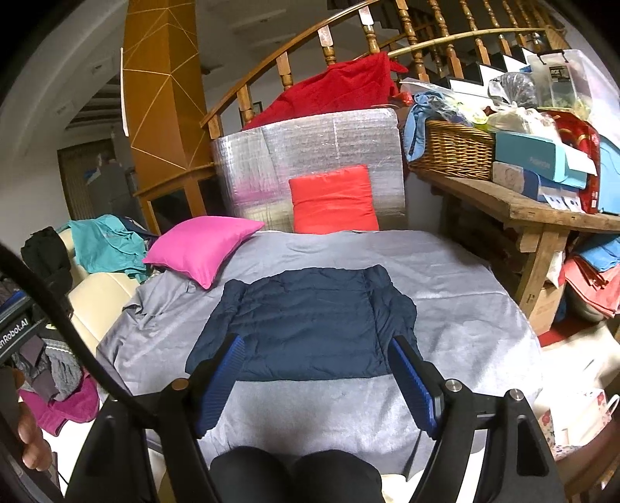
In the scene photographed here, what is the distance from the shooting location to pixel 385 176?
1093mm

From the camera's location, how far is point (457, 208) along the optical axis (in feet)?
3.512

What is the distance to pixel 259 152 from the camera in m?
1.095

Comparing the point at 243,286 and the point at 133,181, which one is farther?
the point at 133,181

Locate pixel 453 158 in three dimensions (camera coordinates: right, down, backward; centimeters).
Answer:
(48.8, -39.6, -65.1)

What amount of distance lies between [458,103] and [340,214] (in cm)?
70.1

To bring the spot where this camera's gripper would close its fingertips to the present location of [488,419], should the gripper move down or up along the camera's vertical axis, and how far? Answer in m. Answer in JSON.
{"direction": "down", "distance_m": 0.018}

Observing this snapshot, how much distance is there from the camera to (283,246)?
3.004 feet

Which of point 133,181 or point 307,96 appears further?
point 133,181

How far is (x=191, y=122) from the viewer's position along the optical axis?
95.5cm

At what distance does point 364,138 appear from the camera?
39.67 inches

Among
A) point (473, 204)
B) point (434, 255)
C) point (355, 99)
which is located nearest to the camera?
point (473, 204)

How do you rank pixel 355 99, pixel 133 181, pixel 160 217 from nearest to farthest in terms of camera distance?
pixel 355 99 < pixel 160 217 < pixel 133 181

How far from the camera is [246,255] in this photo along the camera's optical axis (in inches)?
34.48

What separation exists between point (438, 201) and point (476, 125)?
1.967ft

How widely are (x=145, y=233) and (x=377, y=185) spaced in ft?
3.918

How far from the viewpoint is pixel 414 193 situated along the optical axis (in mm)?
1121

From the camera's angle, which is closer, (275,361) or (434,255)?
(275,361)

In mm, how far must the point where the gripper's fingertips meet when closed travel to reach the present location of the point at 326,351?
291

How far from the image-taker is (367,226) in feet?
3.360

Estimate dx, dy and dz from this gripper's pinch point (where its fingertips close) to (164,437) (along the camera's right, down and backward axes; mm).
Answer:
(-47, 15, 80)

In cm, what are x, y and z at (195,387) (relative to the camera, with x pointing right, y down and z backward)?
(-4.5, 4.4, -7.4)

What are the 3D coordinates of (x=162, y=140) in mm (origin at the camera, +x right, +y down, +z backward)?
(-756, -661, -880)

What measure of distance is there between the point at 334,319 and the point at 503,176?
71.4cm

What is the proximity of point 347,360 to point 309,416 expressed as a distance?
0.118 m

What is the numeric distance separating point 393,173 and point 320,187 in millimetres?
383

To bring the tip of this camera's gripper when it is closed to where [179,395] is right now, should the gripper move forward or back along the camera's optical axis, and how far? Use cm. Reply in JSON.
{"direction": "back", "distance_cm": 6.1}
